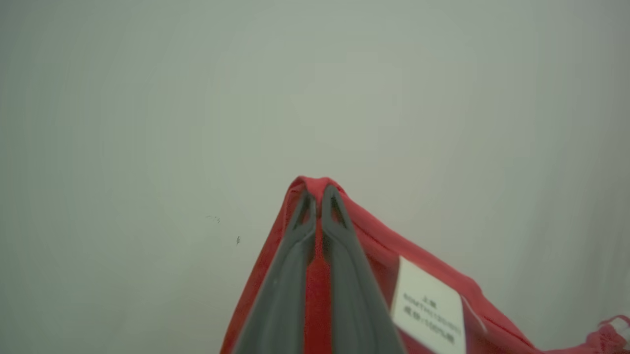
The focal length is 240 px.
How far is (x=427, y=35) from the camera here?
1.366 feet

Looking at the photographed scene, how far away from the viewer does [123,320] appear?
9.46 inches

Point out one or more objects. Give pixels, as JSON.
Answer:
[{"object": "red cloth garment", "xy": [379, 246]}, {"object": "white rectangular care label", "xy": [430, 307]}]

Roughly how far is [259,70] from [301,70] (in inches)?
2.72

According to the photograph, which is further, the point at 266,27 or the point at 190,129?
the point at 266,27

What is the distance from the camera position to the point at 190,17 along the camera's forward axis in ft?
1.149

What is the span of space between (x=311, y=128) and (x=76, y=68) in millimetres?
293

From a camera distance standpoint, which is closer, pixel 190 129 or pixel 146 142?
pixel 146 142

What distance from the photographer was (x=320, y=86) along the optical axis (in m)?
0.401

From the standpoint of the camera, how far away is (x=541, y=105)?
0.452 metres

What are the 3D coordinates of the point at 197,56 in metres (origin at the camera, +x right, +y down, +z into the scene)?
(-0.177, -0.196, 0.348)

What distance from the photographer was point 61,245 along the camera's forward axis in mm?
211

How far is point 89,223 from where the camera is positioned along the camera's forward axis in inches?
8.61

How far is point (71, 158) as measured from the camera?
0.681ft

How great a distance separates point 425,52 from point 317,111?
0.225m

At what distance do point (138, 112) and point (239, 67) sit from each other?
0.193 metres

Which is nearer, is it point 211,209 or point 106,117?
point 106,117

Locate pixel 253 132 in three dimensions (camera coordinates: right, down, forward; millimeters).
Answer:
(-99, -89, 381)
